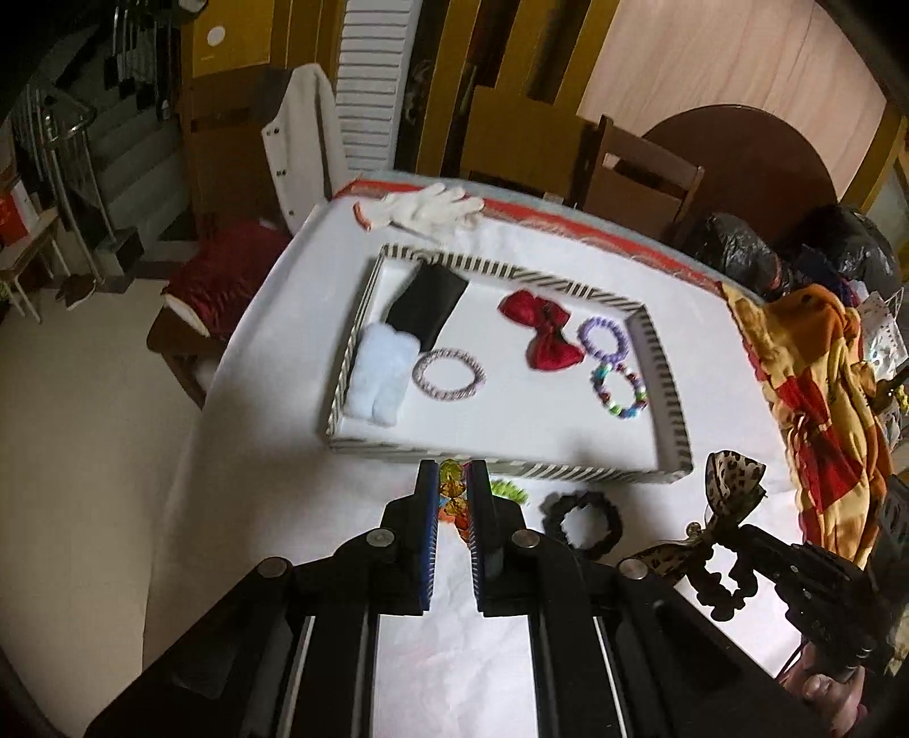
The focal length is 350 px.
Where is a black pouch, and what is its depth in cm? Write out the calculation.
Pixel: (421, 311)
Endpoints: (405, 290), (447, 318)
Span in the image = √((447 − 405)² + (318 − 290)²) = 50 px
Real span ≈ 4.9 cm
Depth = focal length × real span ÷ span in the image = 350 × 4.9 ÷ 50 = 34.3 cm
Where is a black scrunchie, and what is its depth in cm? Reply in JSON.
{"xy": [566, 503], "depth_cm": 26.5}
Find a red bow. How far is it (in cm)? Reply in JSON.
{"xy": [550, 352], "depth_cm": 34.6}
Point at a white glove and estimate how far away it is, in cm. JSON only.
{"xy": [430, 211], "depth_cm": 45.8}
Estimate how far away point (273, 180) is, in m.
0.74
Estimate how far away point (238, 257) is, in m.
0.80
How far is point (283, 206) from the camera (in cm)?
79.1
